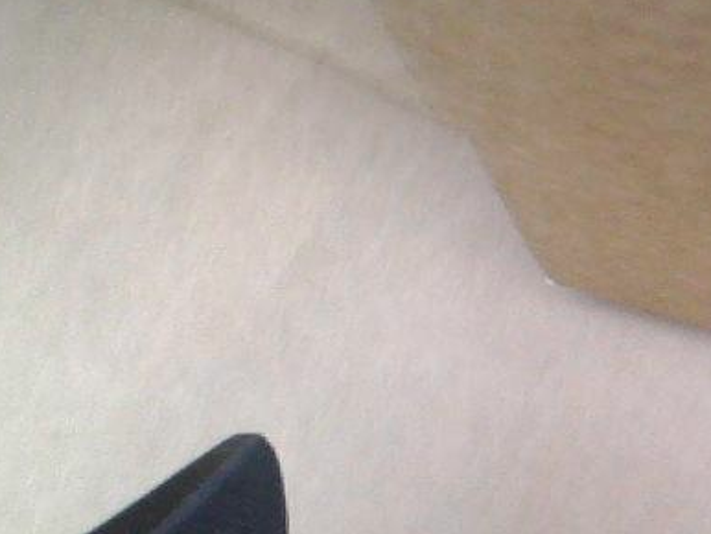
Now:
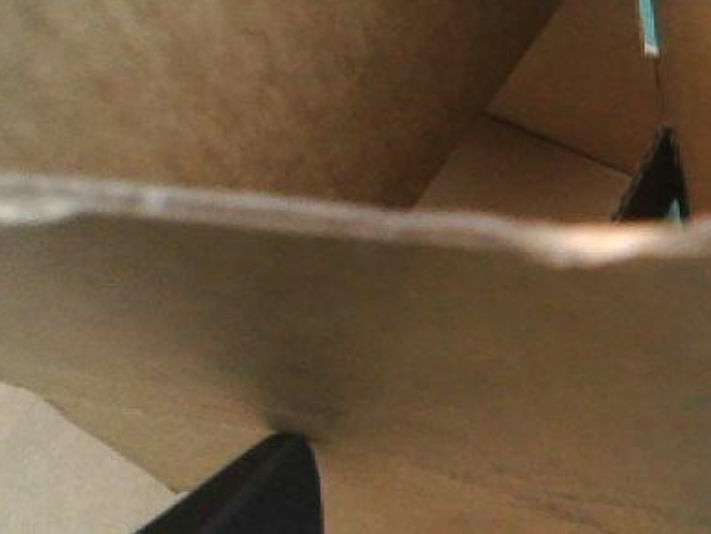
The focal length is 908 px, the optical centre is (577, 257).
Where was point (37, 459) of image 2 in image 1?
[375, 273]
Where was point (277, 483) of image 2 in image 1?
on the gripper
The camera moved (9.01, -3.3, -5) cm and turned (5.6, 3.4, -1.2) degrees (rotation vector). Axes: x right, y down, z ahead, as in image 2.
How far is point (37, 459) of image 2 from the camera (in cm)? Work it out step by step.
Match in image 1: (375, 273)
Lens distortion: small
Without the rotation = (375, 273) rotated by (-5.6, -3.4, 1.2) degrees = (315, 358)
Disparity in x = 315 - 37 = 278 px
Pixels from centre = 315 - 577 = -262 px
Depth = (focal length * move right - pixels from centre * move ahead) / disparity = (908 * 9.01 - (-262) * (-5)) / 278 = (8181.08 - 1310) / 278 = 6871.08 / 278 = 24.7 cm
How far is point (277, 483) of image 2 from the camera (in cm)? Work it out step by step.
Match in image 1: it moves with the camera, so can't triangulate
Estimated depth: about 10.6 cm
